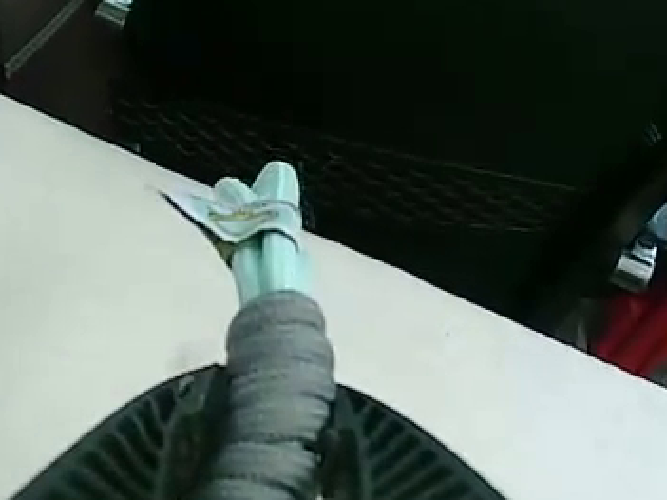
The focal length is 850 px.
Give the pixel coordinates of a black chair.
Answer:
(483,10)

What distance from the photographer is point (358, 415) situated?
12.7 cm

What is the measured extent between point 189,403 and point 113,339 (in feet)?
0.716

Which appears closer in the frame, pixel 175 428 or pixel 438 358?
pixel 175 428

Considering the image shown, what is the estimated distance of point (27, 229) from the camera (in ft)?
1.177

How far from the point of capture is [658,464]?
37.4cm

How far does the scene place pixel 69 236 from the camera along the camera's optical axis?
14.28 inches

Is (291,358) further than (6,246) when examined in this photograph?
No

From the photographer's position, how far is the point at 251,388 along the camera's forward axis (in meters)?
0.137

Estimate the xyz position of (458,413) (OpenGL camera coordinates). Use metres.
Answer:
(0.053, -0.069, -0.361)

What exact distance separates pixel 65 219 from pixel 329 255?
11.8 cm

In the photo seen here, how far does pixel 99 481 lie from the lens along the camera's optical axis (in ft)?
0.344

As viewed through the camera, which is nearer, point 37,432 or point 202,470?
point 202,470

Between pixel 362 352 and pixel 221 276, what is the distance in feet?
0.227

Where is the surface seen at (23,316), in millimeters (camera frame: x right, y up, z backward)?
(-121, -26, -332)

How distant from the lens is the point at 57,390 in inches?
12.46

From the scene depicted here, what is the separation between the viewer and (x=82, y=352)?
1.080 ft

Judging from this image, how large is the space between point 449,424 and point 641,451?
8.9 cm
